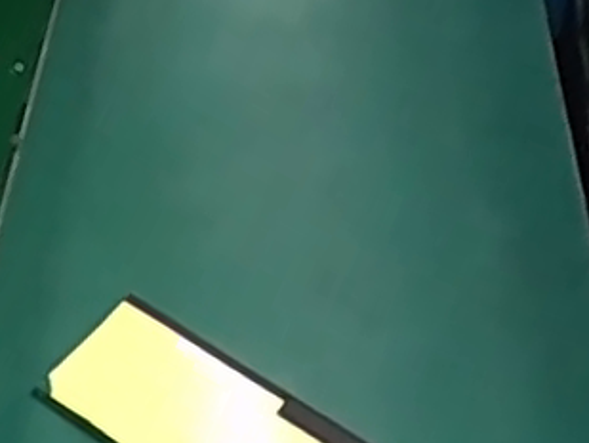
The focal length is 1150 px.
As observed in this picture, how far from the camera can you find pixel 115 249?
758 mm

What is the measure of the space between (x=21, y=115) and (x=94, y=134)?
0.205ft

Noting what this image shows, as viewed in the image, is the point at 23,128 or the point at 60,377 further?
the point at 23,128

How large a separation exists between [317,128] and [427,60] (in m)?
0.110

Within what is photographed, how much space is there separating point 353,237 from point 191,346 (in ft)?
0.416

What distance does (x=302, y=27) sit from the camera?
2.905 ft

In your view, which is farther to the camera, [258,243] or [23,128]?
[23,128]

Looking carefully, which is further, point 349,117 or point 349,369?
point 349,117

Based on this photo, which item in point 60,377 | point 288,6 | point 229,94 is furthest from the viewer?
point 288,6

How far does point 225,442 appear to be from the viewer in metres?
0.663

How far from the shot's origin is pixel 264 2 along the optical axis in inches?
35.38

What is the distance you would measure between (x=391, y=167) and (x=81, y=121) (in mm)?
238

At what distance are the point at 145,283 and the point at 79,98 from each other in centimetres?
19.7

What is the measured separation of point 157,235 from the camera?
748 mm

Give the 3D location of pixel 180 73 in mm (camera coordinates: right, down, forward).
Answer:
(-85, -110, 856)

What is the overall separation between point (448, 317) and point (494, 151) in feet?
0.553

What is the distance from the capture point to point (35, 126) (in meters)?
0.845

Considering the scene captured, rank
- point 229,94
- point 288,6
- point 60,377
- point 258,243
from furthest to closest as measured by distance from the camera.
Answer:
point 288,6, point 229,94, point 258,243, point 60,377

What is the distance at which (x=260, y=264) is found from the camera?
72.8 cm

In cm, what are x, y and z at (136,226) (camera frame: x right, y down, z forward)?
(-10.5, 0.3, 76.2)

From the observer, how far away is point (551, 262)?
786 mm

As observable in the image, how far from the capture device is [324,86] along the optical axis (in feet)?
2.682

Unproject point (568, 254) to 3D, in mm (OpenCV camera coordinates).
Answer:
(188, 23, 803)
